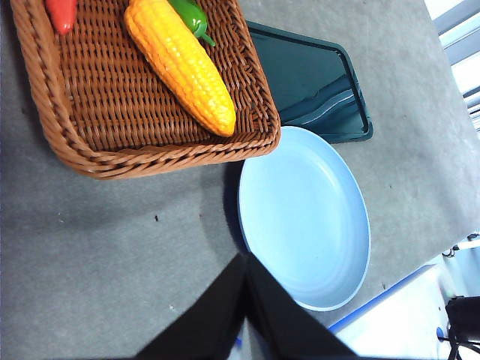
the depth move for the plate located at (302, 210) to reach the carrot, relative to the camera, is closer
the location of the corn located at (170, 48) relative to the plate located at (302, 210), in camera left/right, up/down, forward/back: 0.130 m left, 0.147 m up and 0.111 m back
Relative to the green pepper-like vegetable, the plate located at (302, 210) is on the right in the image.
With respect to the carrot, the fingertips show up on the right side of the frame.
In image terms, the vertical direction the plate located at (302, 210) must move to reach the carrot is up.
